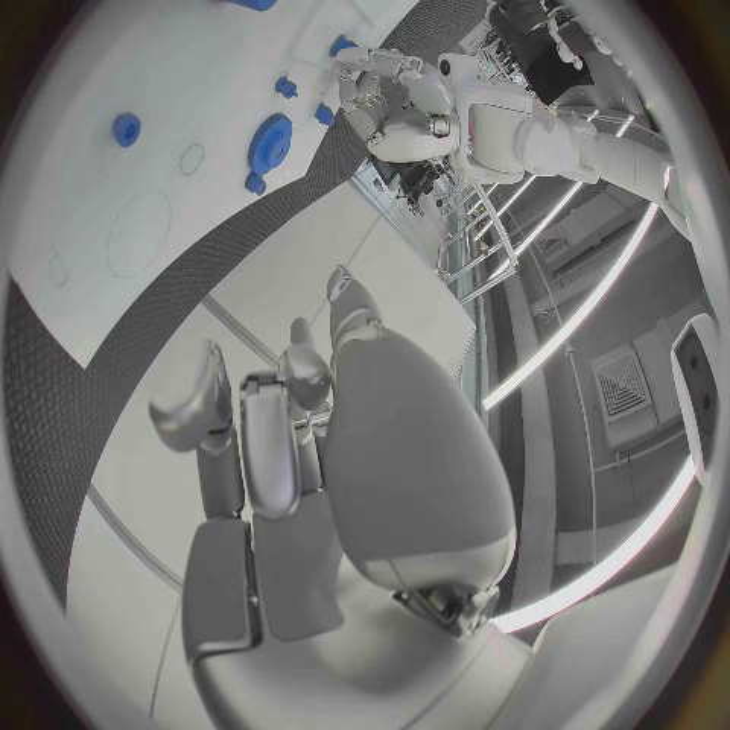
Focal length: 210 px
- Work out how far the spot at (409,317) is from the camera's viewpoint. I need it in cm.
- Along the camera's viewing axis, the spot at (409,317) is 124.8 cm out.
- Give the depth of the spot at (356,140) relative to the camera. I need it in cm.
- The camera is separated from the spot at (356,140) by 37.3 cm.
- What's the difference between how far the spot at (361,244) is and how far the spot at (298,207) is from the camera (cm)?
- The camera's distance to the spot at (361,244) is greater than its distance to the spot at (298,207) by 67.6 cm.
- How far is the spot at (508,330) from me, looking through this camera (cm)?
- Along the camera's viewing axis, the spot at (508,330) is 258.6 cm out.
